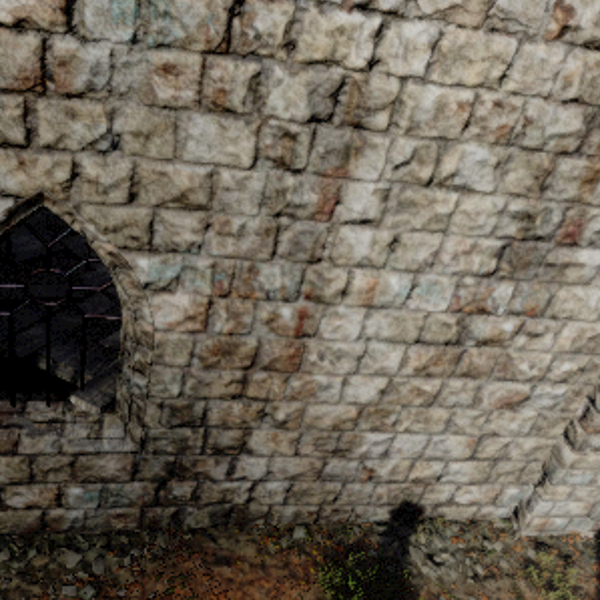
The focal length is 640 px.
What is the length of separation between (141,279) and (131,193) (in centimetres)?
95

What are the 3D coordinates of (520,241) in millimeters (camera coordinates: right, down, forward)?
(2147, -611, 6397)

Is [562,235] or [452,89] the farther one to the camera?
[562,235]

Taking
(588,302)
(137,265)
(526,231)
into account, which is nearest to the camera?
(137,265)

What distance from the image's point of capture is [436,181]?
5761 millimetres

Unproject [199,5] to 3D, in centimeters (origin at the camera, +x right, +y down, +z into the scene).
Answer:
(-72, -213, 437)

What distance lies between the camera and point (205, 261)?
5915 mm

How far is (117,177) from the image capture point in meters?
5.17

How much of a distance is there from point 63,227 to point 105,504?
17.0 feet

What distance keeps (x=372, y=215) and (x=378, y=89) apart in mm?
1225

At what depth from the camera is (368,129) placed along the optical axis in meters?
5.30

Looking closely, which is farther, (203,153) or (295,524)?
(295,524)

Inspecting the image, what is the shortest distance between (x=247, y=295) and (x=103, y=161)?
6.37 feet

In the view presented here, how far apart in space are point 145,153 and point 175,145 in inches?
10.0

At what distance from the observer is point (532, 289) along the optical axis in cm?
685

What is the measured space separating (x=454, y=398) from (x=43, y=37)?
229 inches

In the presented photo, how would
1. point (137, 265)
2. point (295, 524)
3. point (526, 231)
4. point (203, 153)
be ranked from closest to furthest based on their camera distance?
point (203, 153)
point (137, 265)
point (526, 231)
point (295, 524)

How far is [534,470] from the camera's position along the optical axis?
898 cm

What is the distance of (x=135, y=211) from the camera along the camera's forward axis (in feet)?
17.8

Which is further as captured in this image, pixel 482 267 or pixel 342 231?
pixel 482 267

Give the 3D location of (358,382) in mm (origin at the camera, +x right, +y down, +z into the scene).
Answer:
(626, 863, 7324)

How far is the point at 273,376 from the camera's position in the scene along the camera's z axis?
7033mm

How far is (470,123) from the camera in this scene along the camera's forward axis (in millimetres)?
5432
